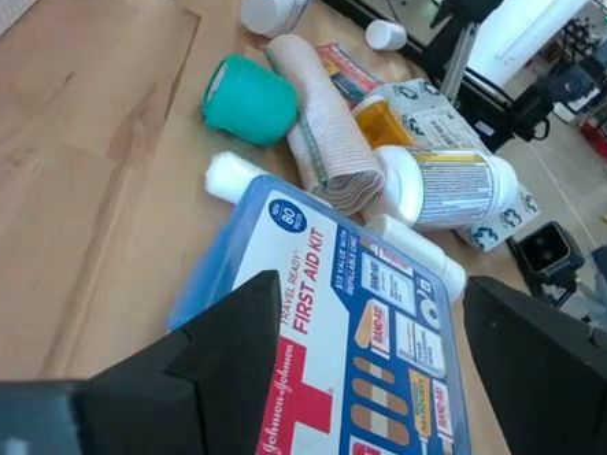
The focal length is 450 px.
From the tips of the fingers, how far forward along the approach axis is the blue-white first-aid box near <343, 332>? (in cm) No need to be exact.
about 8 centimetres
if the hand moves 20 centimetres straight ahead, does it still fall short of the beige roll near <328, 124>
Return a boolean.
true
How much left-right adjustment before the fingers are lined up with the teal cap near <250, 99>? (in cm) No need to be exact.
7 centimetres to the left
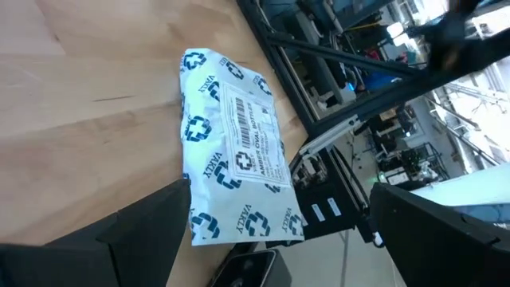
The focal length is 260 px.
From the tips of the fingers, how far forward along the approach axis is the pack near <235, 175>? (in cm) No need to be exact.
about 10 centimetres
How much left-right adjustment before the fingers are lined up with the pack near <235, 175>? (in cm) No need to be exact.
3 centimetres to the left
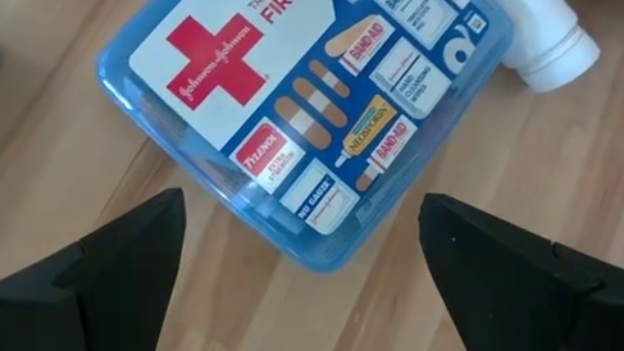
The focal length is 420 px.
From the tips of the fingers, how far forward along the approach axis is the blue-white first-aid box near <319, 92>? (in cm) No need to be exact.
about 8 centimetres
